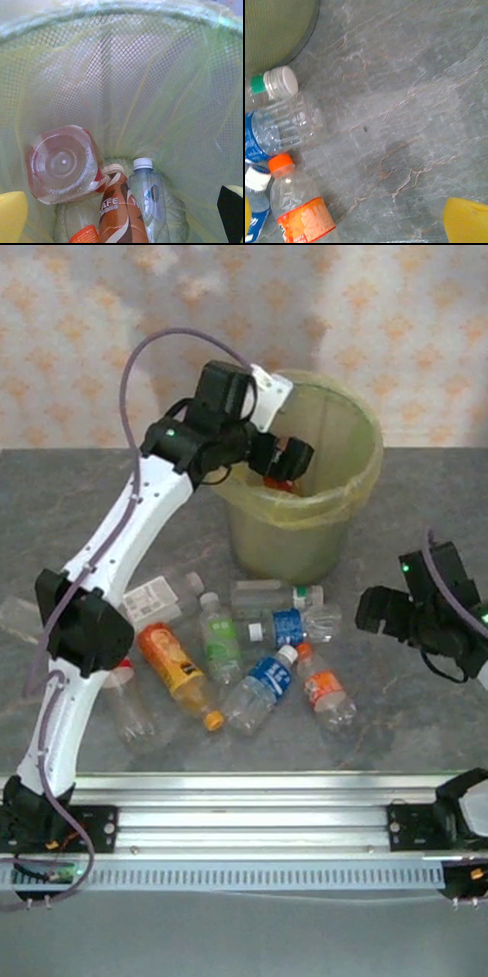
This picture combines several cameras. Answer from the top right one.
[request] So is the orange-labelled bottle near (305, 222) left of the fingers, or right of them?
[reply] left
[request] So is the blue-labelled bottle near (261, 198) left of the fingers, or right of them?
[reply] left
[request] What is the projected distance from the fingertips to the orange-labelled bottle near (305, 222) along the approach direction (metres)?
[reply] 0.092
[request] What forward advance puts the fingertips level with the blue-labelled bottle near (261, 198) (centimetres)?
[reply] 13.0
